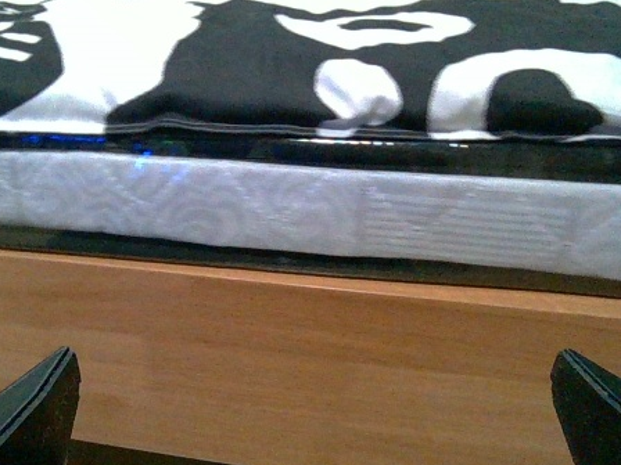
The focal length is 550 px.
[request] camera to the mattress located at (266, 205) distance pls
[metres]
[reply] 0.297 meters.
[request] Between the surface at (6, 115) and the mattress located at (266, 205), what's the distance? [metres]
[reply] 0.150 meters.
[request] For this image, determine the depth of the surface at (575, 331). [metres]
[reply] 0.291 meters.
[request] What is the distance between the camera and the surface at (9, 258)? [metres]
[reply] 0.318 meters.
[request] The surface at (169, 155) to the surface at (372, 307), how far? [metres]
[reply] 0.136 meters.
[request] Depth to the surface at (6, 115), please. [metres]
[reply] 0.289 meters.
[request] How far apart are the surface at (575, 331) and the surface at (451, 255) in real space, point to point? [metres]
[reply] 0.073 meters.
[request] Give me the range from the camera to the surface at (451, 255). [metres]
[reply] 0.300 meters.
